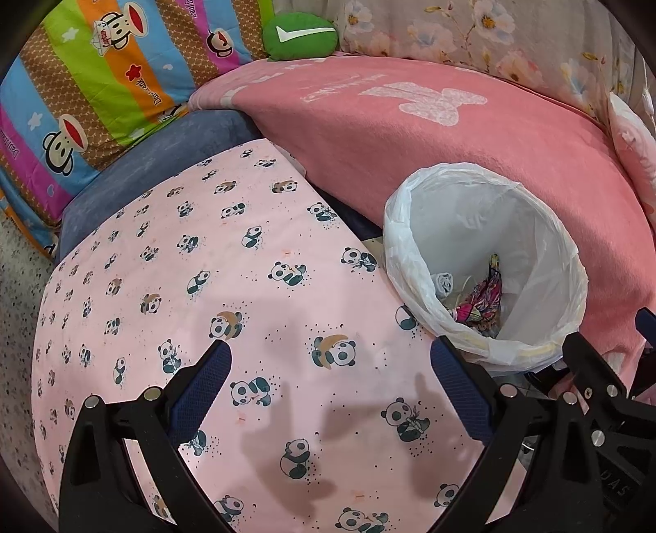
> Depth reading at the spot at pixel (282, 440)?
15.5 centimeters.
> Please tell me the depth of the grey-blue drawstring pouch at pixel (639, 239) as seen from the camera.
Grey-blue drawstring pouch not visible.
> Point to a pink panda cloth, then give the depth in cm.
(204, 287), 24.5 centimeters
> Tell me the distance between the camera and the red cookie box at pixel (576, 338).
Not in view.
